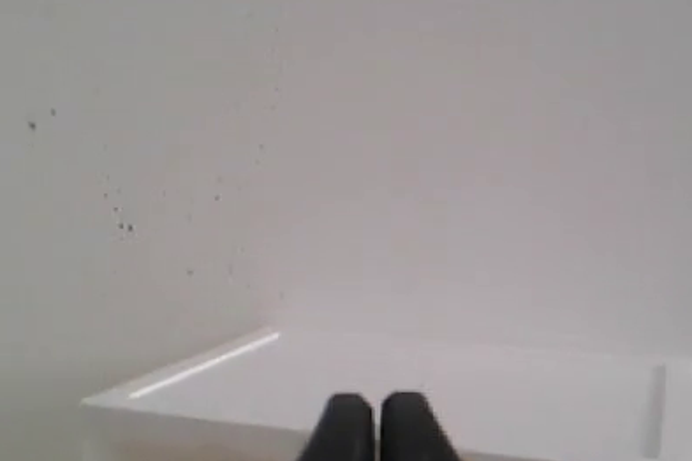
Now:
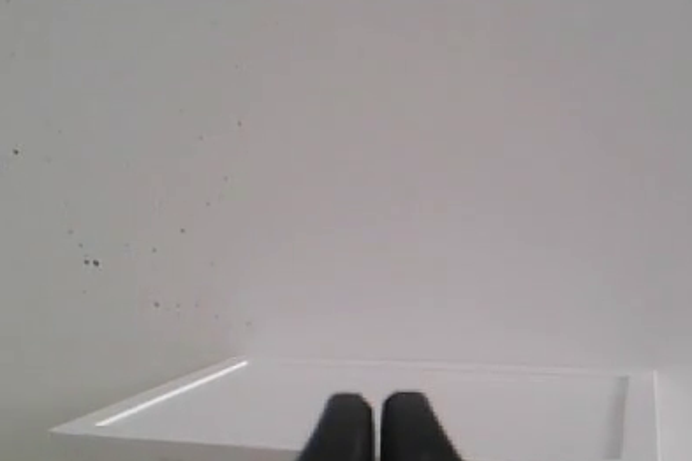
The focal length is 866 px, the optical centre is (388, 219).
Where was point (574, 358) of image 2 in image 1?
[609, 344]
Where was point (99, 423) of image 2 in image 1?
[130, 395]
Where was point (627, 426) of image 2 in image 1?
[664, 421]
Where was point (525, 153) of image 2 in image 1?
[567, 133]
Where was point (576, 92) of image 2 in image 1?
[623, 71]
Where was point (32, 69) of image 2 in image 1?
[68, 32]
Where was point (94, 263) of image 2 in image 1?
[128, 227]
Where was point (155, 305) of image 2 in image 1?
[187, 274]
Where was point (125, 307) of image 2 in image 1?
[157, 274]
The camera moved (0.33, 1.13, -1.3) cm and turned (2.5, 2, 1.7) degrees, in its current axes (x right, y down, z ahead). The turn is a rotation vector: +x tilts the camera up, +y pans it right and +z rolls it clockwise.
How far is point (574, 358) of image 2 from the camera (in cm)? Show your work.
Match in image 1: (609, 344)
Lens distortion: small
With the camera's turn undone = (609, 344) rotated by (-2.5, -2, -1.7) degrees = (583, 375)
Shift in y = 375 - 358 = 17 px
Pixels from centre = 375 - 219 = 156 px
Depth = (focal length * move down - pixels from centre * move ahead) / shift = (866 * 1.13 - 156 * (-1.3)) / 17 = (978.58 - (-202.8)) / 17 = 1181.38 / 17 = 69.5 cm
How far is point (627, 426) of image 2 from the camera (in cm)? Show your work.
Match in image 1: (664, 421)
Lens distortion: small
With the camera's turn undone = (664, 421) rotated by (-2.5, -2, -1.7) degrees = (640, 451)
Shift in y = 451 - 426 = 25 px
Pixels from centre = 451 - 219 = 232 px
Depth = (focal length * move down - pixels from centre * move ahead) / shift = (866 * 1.13 - 232 * (-1.3)) / 25 = (978.58 - (-301.6)) / 25 = 1280.18 / 25 = 51.2 cm
